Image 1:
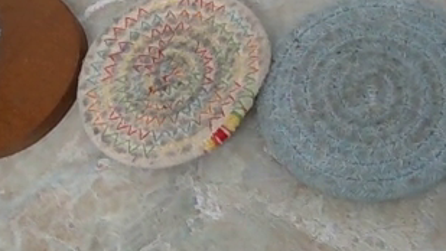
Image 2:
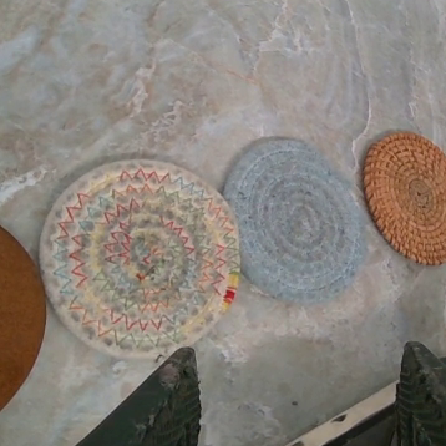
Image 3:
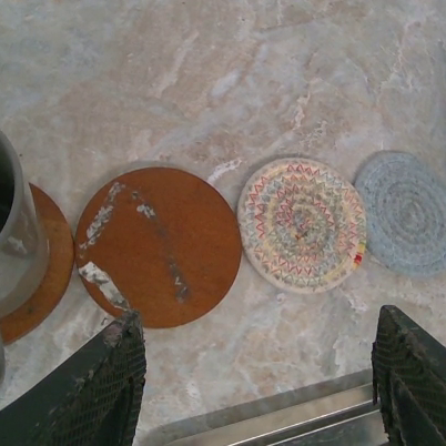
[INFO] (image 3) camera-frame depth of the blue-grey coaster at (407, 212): 0.367 metres
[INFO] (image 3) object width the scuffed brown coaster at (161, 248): 0.109 metres
